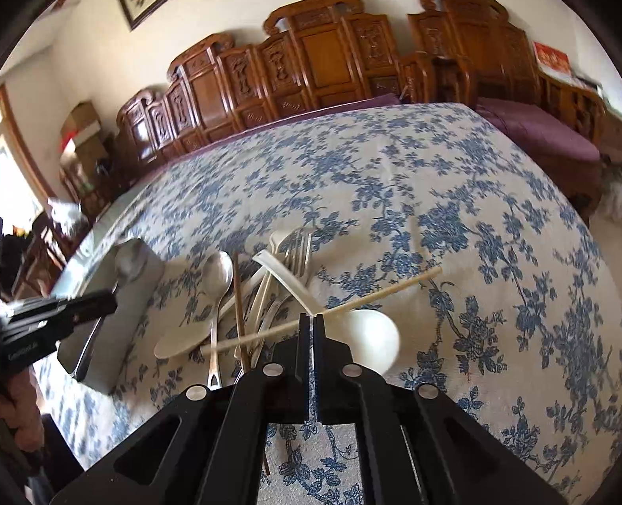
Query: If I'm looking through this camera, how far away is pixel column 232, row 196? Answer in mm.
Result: 365mm
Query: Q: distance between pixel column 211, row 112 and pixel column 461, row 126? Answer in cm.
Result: 134.7cm
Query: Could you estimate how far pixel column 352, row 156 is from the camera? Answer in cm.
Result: 34.3cm
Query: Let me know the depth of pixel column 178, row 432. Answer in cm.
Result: 4.4cm
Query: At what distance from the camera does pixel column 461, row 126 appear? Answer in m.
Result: 0.344m
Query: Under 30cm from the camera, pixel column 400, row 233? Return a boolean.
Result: true
